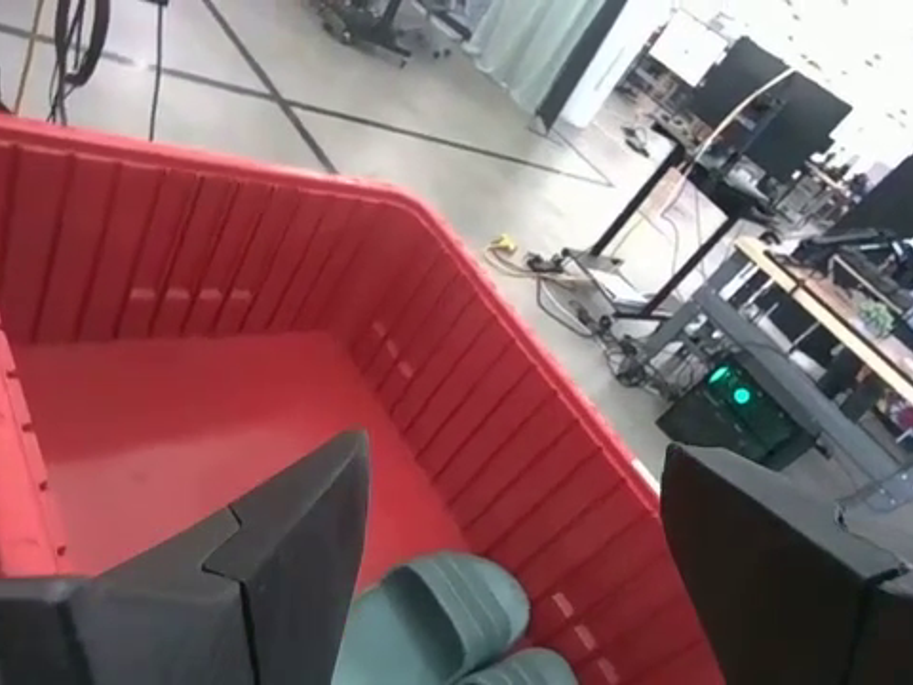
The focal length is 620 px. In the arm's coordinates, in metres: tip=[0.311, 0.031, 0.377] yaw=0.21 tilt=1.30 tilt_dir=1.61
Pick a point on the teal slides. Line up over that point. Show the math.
Teal slides: pixel (440, 613)
Going straight down, the gripper lands: below the picture
Offset right in the picture ≈ 0.182 m
Offset up in the picture ≈ 0.173 m
Picture right, in the arm's axes = (cos(yaw), sin(yaw)) = (cos(0.21), sin(0.21)) = (0.978, 0.208)
Picture up, in the arm's axes = (-sin(yaw), cos(yaw)) = (-0.208, 0.978)
Move = offset right · picture right + offset up · picture up = 0.182 · (0.978, 0.208) + 0.173 · (-0.208, 0.978) = (0.142, 0.207) m
New position = tip + move = (0.311, 0.031) + (0.142, 0.207) = (0.453, 0.238) m
Distance to move = √(0.142² + 0.207²) = 0.251 m
Lined up before the move (within 0.02 m)? 0.251 ≥ 0.02, so no
